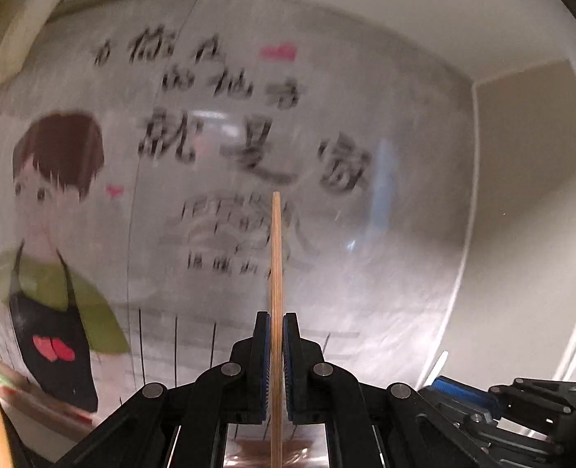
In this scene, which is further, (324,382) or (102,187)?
(102,187)

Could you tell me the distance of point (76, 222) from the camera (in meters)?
0.19

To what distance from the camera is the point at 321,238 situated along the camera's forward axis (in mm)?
244

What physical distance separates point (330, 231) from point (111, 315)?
24.6 cm

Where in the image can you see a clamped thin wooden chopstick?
(276, 261)

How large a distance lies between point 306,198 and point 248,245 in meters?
0.07

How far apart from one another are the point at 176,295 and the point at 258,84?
0.720 feet

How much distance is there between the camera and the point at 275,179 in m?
0.23

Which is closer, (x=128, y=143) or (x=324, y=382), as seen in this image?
(x=324, y=382)

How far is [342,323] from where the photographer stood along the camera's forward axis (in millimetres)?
261

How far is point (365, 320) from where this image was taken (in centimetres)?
26.7

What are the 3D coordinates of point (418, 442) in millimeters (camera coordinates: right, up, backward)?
(34, -51, -41)

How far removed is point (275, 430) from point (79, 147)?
29.3cm

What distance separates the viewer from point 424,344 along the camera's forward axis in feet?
0.96

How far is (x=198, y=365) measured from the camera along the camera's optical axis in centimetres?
23.6

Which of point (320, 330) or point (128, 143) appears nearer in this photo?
point (128, 143)

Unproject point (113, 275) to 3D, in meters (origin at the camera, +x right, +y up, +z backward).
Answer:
(-0.175, -0.039, -0.208)

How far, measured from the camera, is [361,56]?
0.757ft
